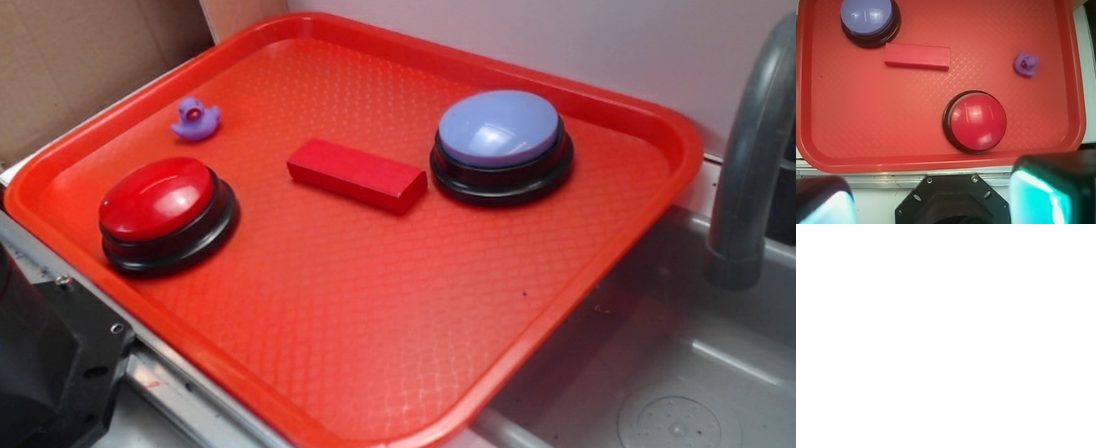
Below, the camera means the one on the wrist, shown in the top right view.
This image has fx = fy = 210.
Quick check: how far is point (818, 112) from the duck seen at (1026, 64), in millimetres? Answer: 304 mm
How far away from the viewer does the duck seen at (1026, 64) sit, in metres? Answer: 0.299 m
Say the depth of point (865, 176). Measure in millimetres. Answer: 283 mm
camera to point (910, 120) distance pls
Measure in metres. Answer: 0.290 m
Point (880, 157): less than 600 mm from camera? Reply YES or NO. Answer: YES
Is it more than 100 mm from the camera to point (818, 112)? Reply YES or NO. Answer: YES
